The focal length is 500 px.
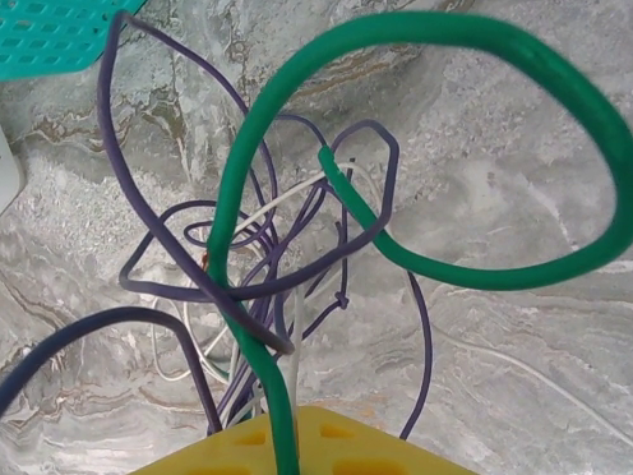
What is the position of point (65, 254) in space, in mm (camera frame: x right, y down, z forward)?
(-151, 10, 290)

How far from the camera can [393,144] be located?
189 millimetres

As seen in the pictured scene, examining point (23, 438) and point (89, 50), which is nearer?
point (89, 50)

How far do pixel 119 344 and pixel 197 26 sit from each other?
0.17 meters

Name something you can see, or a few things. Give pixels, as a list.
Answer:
- whitish cable (258, 213)
- looped green cable (488, 41)

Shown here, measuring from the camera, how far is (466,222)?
17.9cm

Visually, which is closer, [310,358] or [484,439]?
[484,439]

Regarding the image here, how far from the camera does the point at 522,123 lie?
0.17 m

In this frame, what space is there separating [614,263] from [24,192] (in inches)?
12.44

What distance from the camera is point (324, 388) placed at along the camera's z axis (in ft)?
0.69

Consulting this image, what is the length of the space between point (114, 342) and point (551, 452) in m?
0.22

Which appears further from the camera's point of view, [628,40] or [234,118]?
[234,118]

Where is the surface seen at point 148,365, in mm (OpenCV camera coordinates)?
(-91, 69, 263)

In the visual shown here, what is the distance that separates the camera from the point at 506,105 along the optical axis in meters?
0.17

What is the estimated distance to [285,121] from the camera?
211mm

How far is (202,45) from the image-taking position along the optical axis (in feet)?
0.75

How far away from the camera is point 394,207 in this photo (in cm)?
19.1

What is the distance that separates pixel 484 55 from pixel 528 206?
0.05m
